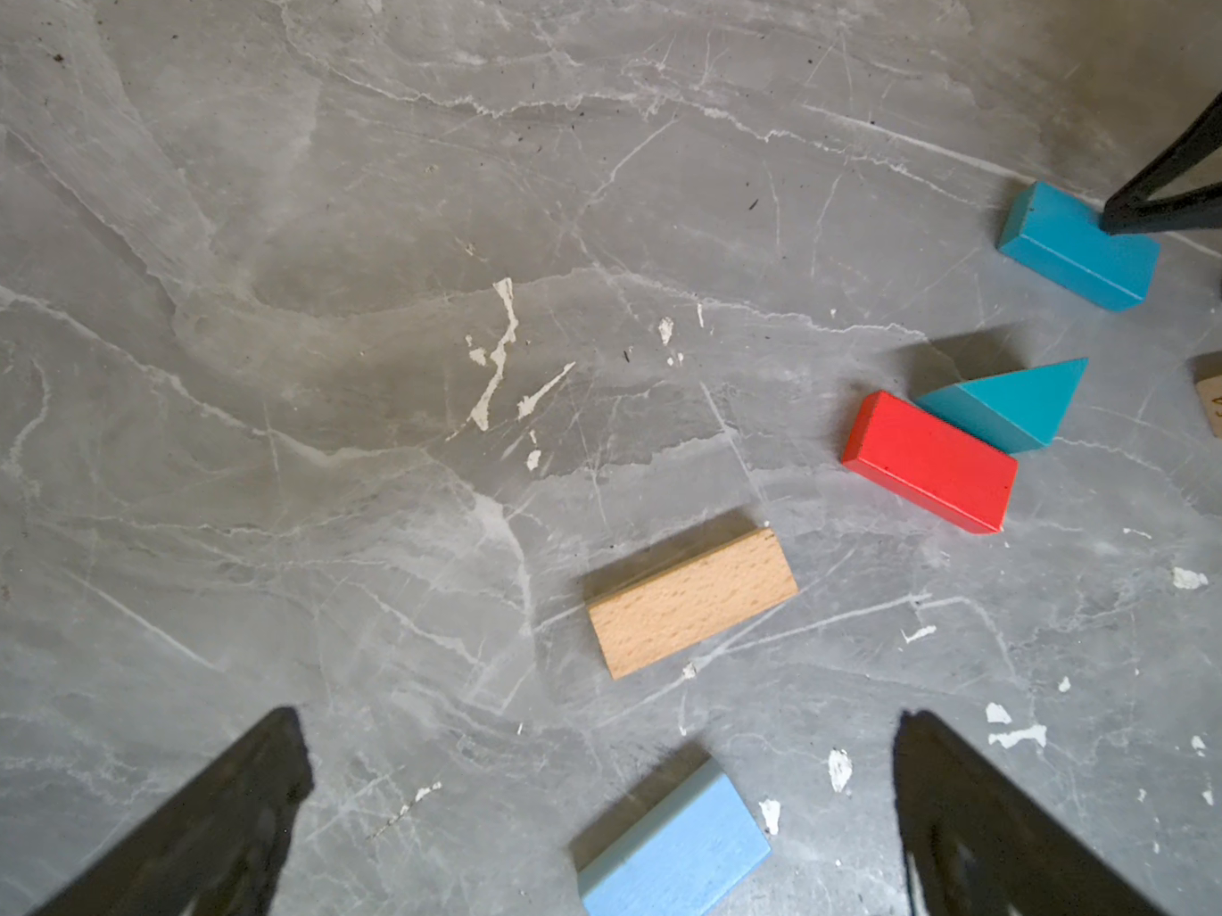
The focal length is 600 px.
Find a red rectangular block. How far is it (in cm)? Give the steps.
Location: (934, 464)
Edges: (855, 423), (1007, 503)
Size in the image = sqrt((1007 - 855)**2 + (503 - 423)**2) = 172 px
Physical size ~ 6.3 cm
Distance from the camera = focal length * physical size / size in the image = 600 * 6.3 / 172 = 22.0 cm
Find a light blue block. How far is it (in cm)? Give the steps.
Location: (1011, 408)
Edges: (999, 374), (1015, 452)
Size in the image = sqrt((1015 - 999)**2 + (452 - 374)**2) = 80 px
Physical size ~ 3.0 cm
Distance from the camera = focal length * physical size / size in the image = 600 * 3.0 / 80 = 22.5 cm
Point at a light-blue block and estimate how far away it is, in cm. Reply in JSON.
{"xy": [689, 851], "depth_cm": 19.5}
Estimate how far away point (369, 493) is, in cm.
22.6
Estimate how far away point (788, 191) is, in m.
0.268
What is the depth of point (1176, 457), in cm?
25.3
